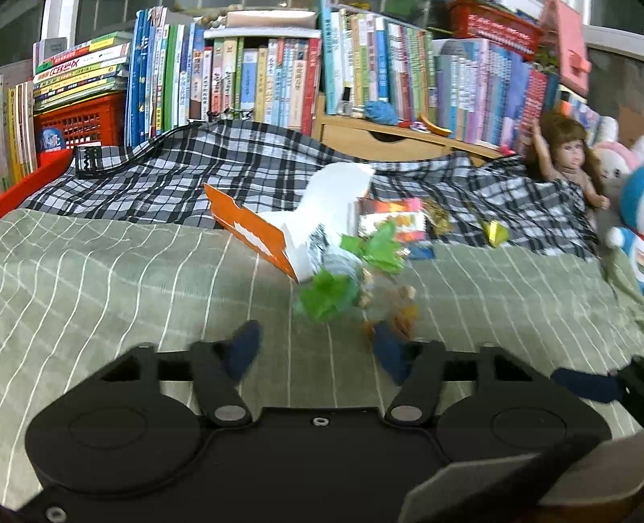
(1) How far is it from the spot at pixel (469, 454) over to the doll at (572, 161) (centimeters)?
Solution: 61.8 centimeters
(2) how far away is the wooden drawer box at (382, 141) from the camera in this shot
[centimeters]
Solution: 50.3 centimeters
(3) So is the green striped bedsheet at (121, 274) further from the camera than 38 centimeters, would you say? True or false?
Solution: false
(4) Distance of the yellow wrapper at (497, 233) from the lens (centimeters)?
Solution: 34.1 centimeters
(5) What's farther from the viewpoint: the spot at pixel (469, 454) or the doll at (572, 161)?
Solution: the doll at (572, 161)
